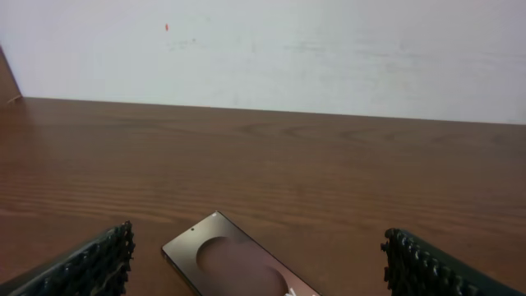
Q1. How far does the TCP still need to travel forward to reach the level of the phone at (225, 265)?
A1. about 114 mm

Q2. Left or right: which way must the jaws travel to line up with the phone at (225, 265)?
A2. left

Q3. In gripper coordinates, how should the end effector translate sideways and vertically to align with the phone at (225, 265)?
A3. 39 mm left / 147 mm down

